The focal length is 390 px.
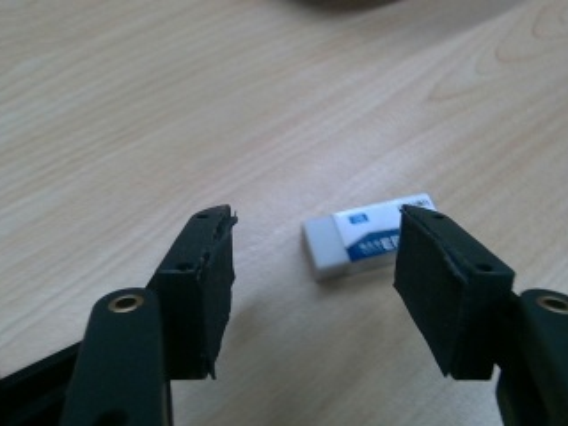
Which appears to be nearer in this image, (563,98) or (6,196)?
(6,196)

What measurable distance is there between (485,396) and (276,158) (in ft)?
0.334

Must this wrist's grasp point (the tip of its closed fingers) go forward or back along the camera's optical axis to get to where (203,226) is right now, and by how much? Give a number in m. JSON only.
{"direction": "back", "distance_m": 0.026}

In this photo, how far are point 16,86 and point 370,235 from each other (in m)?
0.167

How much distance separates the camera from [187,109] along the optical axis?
16.3 centimetres

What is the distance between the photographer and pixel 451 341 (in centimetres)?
7.4

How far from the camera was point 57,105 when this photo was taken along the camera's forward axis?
0.163 m

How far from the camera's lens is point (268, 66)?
6.98 inches

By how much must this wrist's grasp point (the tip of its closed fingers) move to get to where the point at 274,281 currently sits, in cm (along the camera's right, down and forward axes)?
(-1.1, 1.4, 0.9)

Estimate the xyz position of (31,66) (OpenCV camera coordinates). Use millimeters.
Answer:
(-118, -68, 176)

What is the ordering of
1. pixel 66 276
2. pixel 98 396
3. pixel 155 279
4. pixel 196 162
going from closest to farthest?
pixel 98 396 < pixel 155 279 < pixel 66 276 < pixel 196 162

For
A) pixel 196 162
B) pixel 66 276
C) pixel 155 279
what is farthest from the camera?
pixel 196 162

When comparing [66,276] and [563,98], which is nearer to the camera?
[66,276]

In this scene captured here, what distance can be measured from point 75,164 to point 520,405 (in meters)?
0.154

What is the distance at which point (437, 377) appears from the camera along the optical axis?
108 mm

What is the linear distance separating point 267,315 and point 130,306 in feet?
0.184

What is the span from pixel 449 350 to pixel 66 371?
0.225 ft

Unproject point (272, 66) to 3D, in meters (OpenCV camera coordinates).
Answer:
(-0.005, -0.067, 0.177)

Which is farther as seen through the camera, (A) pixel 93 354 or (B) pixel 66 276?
(B) pixel 66 276

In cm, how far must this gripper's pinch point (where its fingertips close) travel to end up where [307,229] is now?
1.0

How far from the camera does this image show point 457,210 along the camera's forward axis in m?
0.137

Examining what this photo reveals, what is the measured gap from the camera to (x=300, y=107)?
164 mm

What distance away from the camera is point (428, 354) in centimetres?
11.2

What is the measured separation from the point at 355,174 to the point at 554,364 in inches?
3.90

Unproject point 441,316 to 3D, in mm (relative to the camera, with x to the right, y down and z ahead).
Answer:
(31, 21, 77)

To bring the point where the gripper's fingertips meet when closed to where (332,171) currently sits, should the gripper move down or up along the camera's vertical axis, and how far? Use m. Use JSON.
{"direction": "up", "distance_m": 0.023}

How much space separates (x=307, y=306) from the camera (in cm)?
11.9
